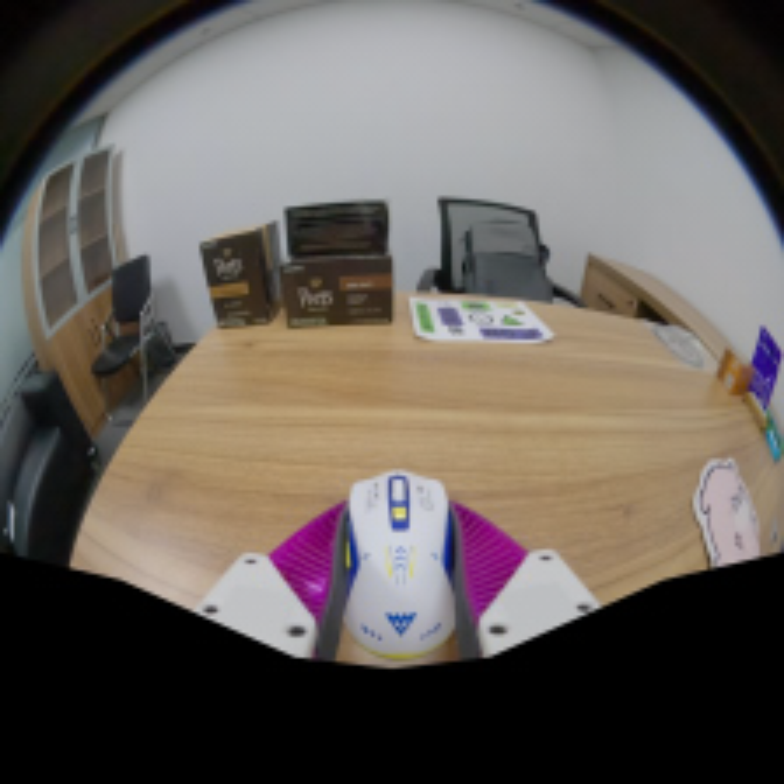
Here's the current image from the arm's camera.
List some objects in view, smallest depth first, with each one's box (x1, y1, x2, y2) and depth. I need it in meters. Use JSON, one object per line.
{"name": "dark brown coffee box", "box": [200, 224, 280, 326], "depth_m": 0.372}
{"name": "dark brown coffee box", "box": [280, 256, 392, 329], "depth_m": 0.383}
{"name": "white printed sheet", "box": [410, 298, 553, 343], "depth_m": 0.434}
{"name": "purple card", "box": [438, 308, 462, 326], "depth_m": 0.440}
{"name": "black chair", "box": [416, 200, 584, 308], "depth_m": 0.984}

